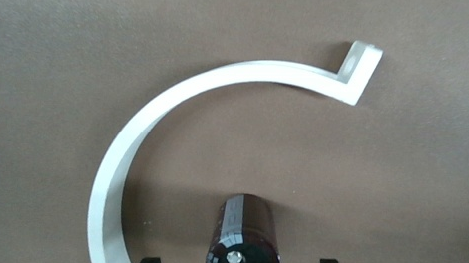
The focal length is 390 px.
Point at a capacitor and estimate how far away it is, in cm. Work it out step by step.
Location: (241, 244)
Edge pixels: (210, 246), (276, 246)
Apparent size = 276 − 210 = 66 px
Physical size ≈ 2.6 cm
Distance from the camera = focal length × physical size ÷ apparent size = 390 × 2.6 ÷ 66 = 15.4 cm
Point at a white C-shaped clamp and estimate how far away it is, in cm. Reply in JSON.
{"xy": [141, 139], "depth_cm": 17.2}
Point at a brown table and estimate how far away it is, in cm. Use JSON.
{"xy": [460, 0], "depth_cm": 17.5}
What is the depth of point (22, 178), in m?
0.188
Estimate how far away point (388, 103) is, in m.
0.184
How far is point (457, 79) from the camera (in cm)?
18.2
